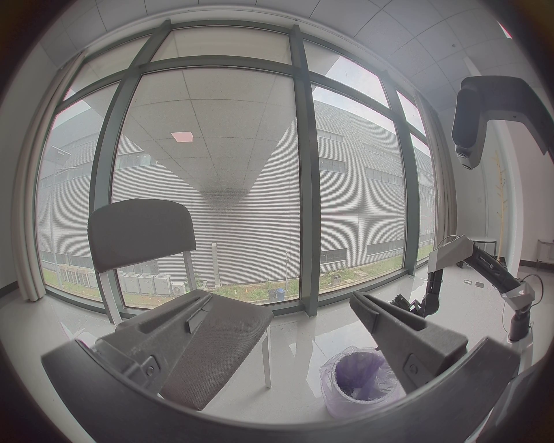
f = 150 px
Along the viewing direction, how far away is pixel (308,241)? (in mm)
950

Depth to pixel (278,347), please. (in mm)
680

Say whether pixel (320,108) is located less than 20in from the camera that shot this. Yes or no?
No

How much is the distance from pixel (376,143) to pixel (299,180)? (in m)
0.990

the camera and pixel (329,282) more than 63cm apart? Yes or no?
Yes

